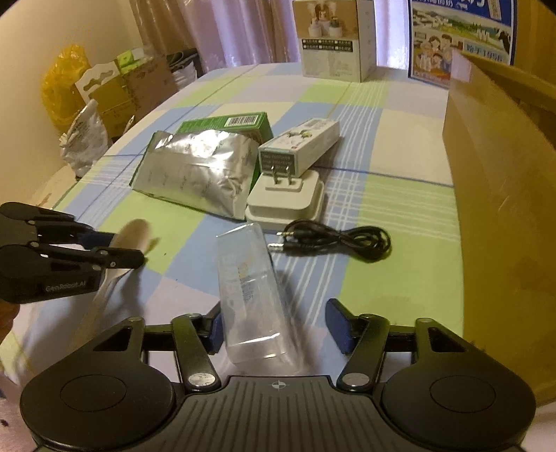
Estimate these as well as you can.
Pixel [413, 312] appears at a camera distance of 15.6 centimeters.
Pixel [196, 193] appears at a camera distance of 24.8 centimeters.
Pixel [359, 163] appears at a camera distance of 27.2 centimeters.
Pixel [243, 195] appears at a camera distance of 24.1 centimeters.
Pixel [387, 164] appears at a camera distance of 26.6 centimeters.
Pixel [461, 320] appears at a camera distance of 14.2 centimeters.
